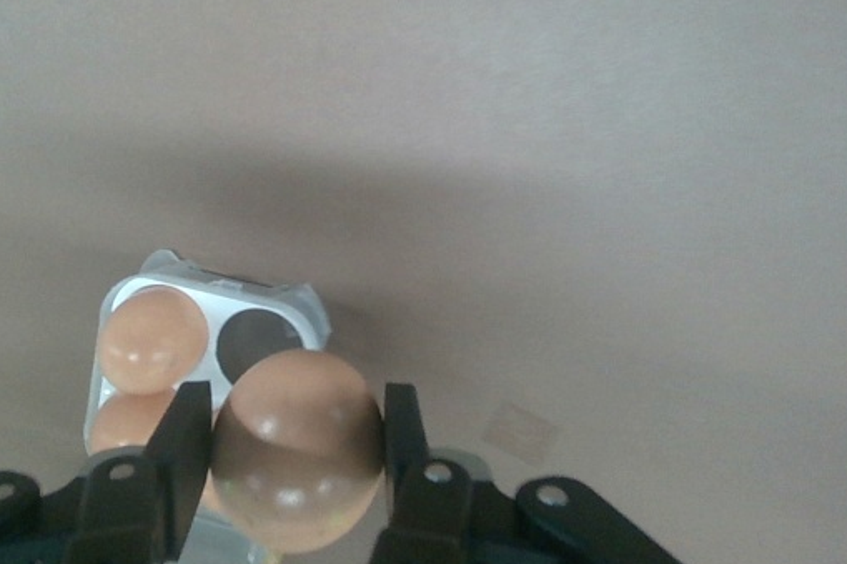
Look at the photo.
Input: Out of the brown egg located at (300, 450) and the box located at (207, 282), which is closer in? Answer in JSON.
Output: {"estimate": "brown egg"}
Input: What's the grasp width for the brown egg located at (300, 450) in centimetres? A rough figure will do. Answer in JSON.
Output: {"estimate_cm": 4}
